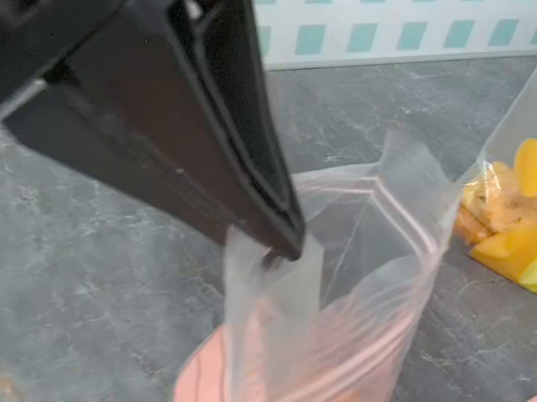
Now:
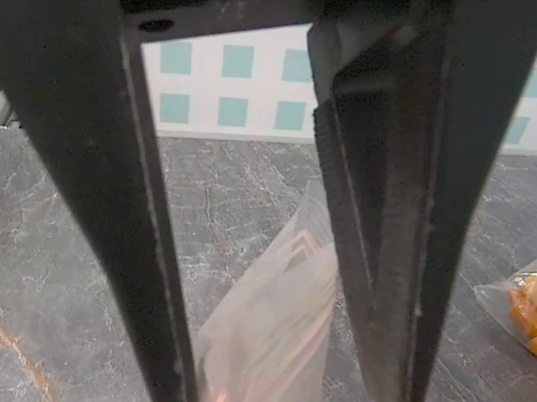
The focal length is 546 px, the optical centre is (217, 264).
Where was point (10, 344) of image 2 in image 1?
out of view
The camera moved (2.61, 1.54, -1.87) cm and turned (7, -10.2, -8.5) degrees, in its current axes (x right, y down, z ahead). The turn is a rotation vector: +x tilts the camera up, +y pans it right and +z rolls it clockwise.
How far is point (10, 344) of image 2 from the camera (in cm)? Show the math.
Match in image 1: out of view, so can't triangulate
Estimated depth ≈ 29.6 cm
